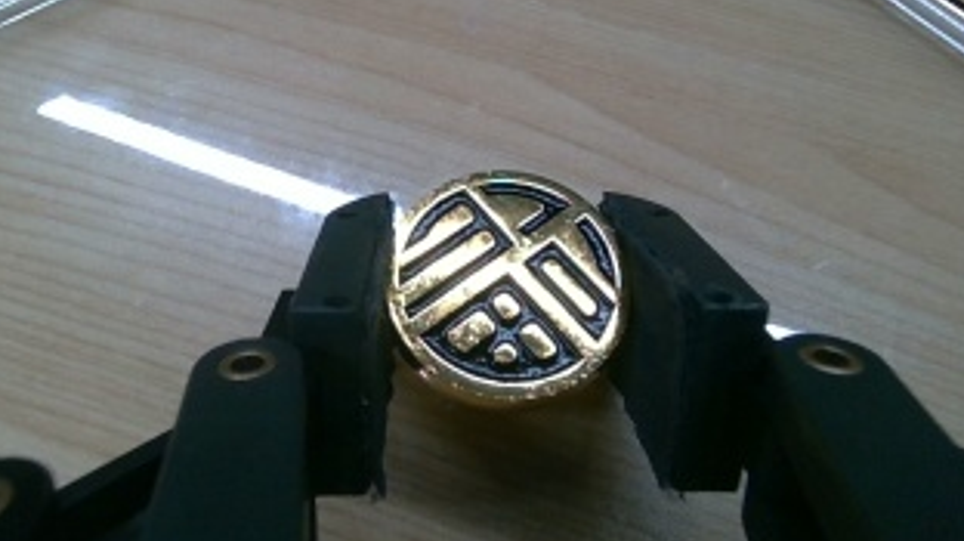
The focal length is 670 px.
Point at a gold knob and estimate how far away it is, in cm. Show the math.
Location: (505, 276)
Edges: (506, 174), (506, 403)
Apparent size = 403 − 174 = 229 px
True size ≈ 3.0 cm
Distance = focal length × true size / apparent size = 670 × 3.0 / 229 = 8.8 cm
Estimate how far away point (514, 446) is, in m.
0.106
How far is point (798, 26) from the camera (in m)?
0.153
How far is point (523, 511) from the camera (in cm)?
10.2
